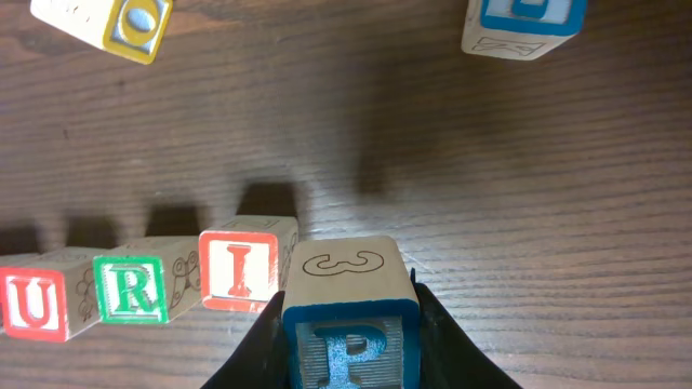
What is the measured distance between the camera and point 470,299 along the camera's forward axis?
5.89 inches

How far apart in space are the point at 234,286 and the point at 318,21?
0.363 feet

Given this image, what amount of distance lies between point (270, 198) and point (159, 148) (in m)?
0.06

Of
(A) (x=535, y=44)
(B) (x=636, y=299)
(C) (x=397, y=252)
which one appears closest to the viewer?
(C) (x=397, y=252)

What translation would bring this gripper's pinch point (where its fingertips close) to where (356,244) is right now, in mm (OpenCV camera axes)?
(4, -20, 4)

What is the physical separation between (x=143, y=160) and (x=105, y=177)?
22 mm

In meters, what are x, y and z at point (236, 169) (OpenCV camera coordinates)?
(-0.047, -0.011, 0.156)

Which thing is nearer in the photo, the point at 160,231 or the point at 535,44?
the point at 535,44

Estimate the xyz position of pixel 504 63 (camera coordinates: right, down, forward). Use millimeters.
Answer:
(63, -51, 136)

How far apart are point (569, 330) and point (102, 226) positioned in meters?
0.22

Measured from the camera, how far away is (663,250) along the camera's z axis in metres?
0.14

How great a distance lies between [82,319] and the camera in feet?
0.49

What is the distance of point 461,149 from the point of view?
0.14m

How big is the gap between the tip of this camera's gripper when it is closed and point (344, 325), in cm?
2.3

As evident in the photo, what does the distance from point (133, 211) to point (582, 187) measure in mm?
196

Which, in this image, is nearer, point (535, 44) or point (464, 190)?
point (535, 44)

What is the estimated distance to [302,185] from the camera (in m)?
0.15

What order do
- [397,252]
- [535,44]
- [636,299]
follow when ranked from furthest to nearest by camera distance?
[636,299], [535,44], [397,252]

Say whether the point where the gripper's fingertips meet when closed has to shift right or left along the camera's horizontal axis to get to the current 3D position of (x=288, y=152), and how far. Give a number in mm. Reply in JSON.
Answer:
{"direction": "left", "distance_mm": 23}

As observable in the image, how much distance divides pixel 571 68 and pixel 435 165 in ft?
0.20

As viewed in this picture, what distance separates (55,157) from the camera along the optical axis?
0.17 meters

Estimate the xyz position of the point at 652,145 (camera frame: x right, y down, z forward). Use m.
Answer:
(0.118, -0.018, 0.133)

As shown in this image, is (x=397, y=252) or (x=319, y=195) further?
(x=319, y=195)

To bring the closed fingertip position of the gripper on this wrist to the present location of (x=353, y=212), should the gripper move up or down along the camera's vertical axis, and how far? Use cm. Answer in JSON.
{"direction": "up", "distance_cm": 2.6}

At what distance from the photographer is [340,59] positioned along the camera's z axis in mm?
144

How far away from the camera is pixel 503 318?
14.9 centimetres

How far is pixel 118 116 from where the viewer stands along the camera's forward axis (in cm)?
16.0
